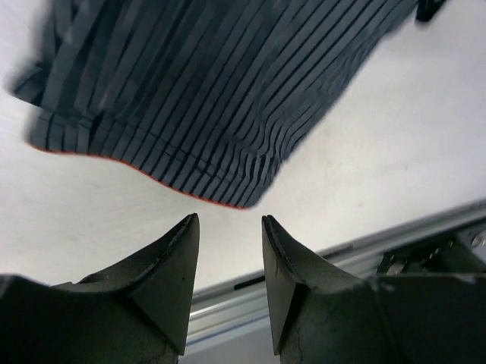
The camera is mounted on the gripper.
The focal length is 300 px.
The striped cloth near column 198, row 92 lies to the gripper's left.
Along the tool axis, the striped cloth sits beyond the tool tip by 6.9 cm.
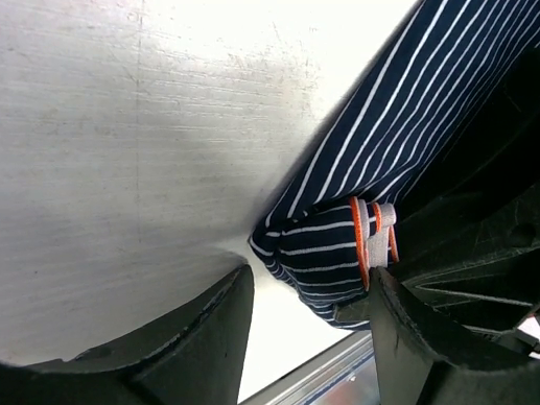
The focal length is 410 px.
The striped cloth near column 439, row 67 lies to the gripper's right.
Along the tool axis, the striped cloth sits beyond the tool tip by 4.8 cm.
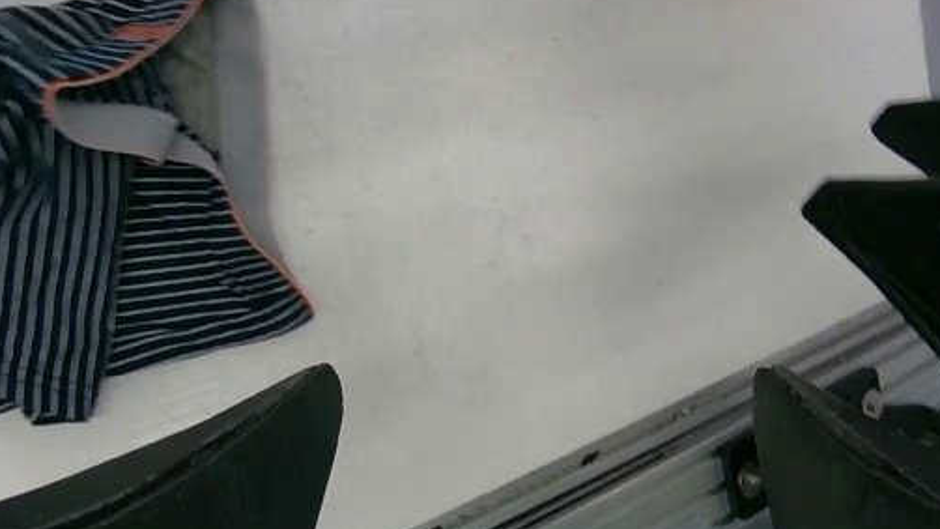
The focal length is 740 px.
The striped cloth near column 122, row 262 lies to the gripper's left.
Along the tool axis, the striped cloth sits beyond the tool tip by 14.8 cm.
